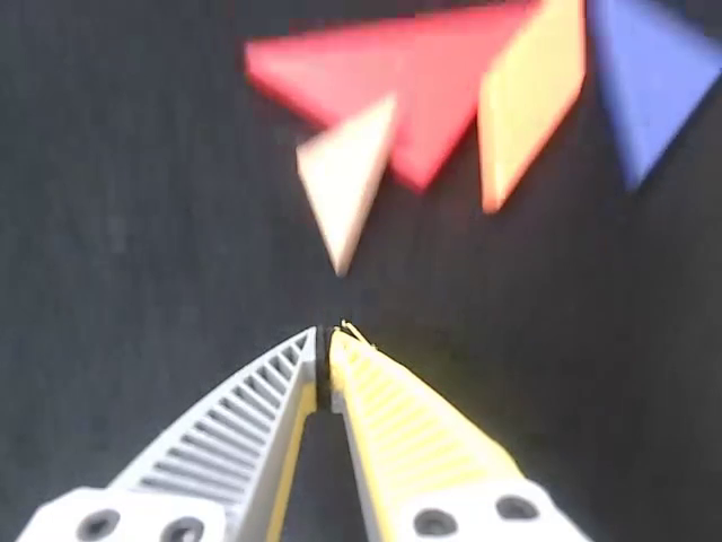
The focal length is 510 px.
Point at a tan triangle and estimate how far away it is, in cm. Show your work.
Location: (346, 175)
Edge pixels: (297, 160), (376, 188)
Apparent span = √((376 − 297)² + (188 − 160)²) = 84 px
Physical span ≈ 2.8 cm
Distance from the camera = focal length × physical span / apparent span = 510 × 2.8 / 84 = 17.0 cm
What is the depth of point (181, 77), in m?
0.175
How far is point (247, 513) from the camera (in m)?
0.077
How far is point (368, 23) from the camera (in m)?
0.181
